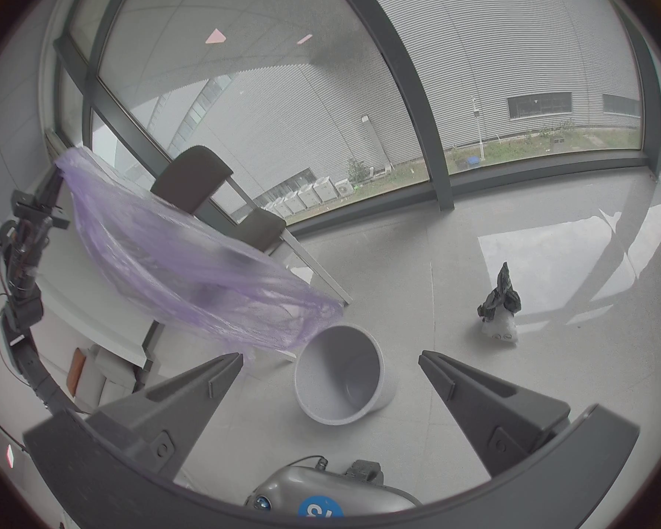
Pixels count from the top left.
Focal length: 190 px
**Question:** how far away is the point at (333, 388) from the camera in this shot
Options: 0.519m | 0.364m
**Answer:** 0.519m

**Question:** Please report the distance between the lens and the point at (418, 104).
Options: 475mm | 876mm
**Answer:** 475mm

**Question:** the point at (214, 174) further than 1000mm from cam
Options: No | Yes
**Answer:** No

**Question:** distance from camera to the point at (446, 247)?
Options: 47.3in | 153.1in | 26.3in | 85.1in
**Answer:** 26.3in

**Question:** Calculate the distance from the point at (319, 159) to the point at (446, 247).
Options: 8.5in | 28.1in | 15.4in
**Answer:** 28.1in

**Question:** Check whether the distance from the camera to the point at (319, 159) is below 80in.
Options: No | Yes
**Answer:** Yes

